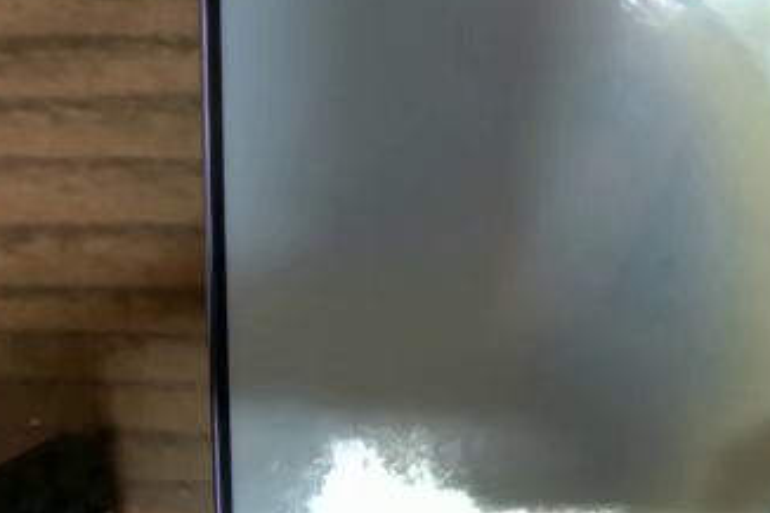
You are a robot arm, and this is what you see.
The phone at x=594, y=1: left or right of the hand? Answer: right
